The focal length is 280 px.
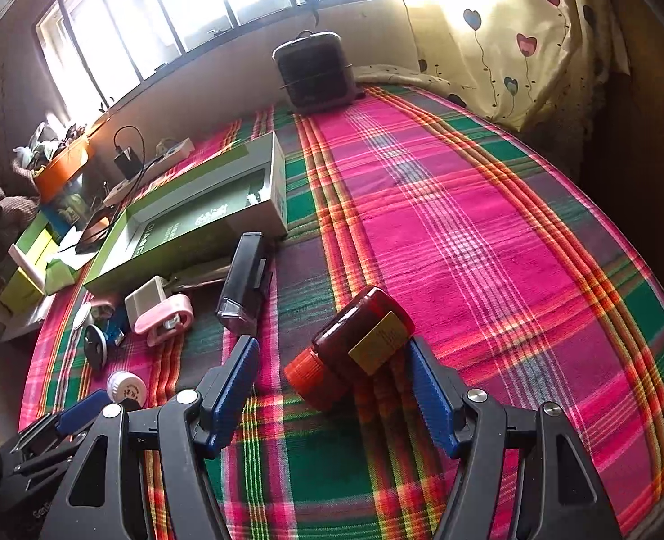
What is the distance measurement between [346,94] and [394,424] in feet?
1.44

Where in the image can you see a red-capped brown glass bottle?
[354,343]

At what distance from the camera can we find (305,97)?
1.255 ft

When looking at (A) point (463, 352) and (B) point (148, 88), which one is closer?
(A) point (463, 352)

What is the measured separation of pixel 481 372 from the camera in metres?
0.11

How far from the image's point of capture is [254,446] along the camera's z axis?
4.59 inches

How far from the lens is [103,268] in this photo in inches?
9.81

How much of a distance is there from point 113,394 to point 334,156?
296 millimetres

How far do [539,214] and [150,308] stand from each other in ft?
0.98

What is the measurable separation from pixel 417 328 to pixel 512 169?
17.5cm

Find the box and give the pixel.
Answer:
[195, 221]

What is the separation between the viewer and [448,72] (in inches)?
17.50

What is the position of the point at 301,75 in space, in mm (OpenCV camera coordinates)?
(-47, -305, 355)

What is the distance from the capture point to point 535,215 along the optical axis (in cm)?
15.8

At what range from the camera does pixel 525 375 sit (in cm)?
10.1

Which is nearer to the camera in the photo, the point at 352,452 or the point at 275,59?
the point at 352,452

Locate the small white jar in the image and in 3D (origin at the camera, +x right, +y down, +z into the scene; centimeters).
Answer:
(127, 387), at (-13.7, 7.9, 13.6)

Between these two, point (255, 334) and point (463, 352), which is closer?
point (463, 352)

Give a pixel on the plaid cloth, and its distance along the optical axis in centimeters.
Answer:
[488, 221], 16.7 centimeters

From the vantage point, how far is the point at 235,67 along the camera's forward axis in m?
0.48

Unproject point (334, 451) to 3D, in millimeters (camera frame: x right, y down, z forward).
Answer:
(2, 83, 108)
